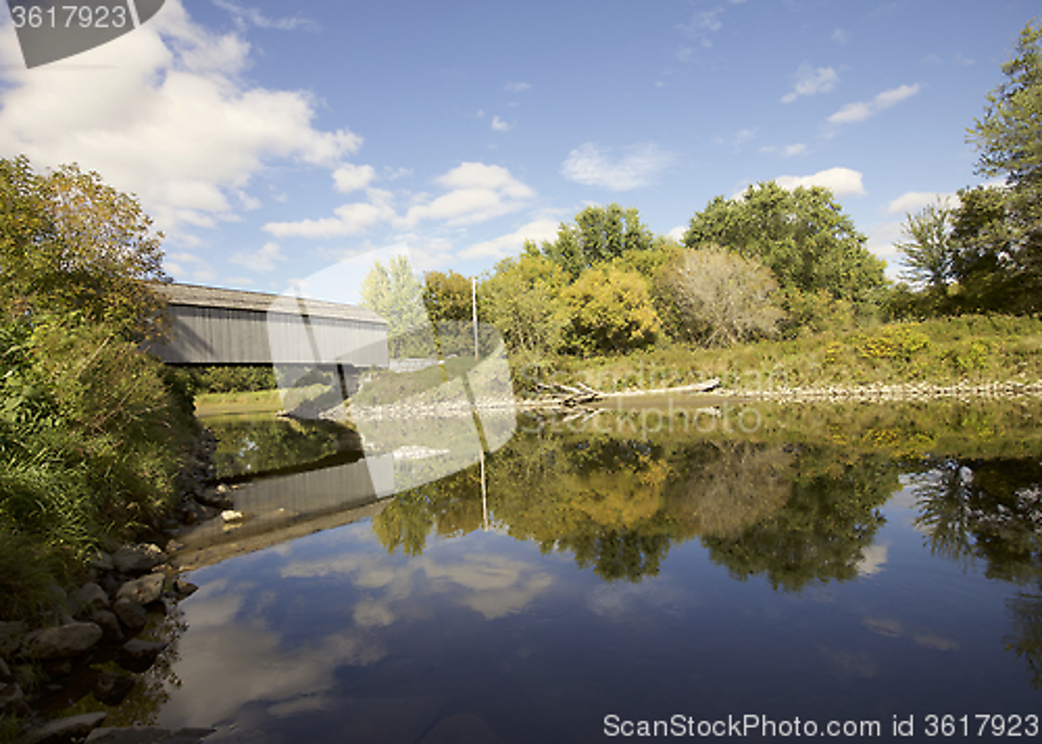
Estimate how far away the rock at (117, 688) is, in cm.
435.5
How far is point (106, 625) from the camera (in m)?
5.227
